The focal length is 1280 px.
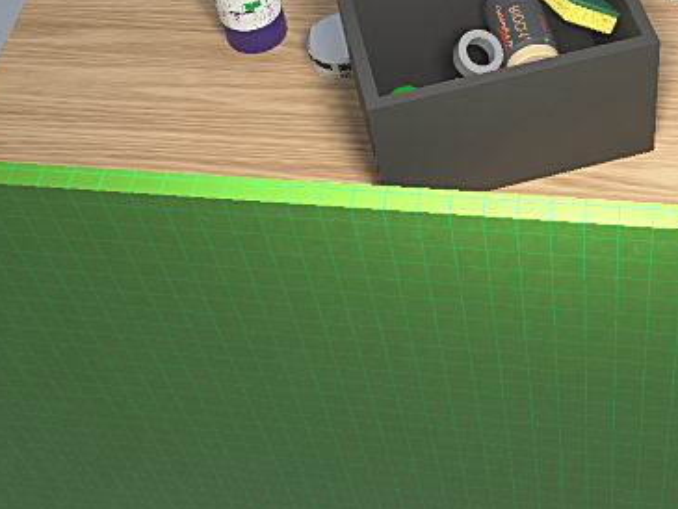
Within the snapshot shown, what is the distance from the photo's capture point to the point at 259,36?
60.38 inches

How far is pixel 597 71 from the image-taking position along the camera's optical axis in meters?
1.257

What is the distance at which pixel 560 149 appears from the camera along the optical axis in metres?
1.343

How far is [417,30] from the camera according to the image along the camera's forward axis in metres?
1.427

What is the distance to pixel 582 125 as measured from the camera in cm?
131.8

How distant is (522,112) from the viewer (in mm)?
1286

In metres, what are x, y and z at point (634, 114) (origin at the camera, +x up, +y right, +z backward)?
(0.148, 0.311, -1.319)

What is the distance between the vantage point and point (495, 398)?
106.3 centimetres

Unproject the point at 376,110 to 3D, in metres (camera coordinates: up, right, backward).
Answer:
(0.141, 0.036, -1.246)

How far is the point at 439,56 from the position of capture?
57.70 inches

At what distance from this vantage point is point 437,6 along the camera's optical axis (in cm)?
140.3

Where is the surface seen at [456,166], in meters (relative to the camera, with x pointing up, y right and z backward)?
(0.093, 0.123, -1.335)
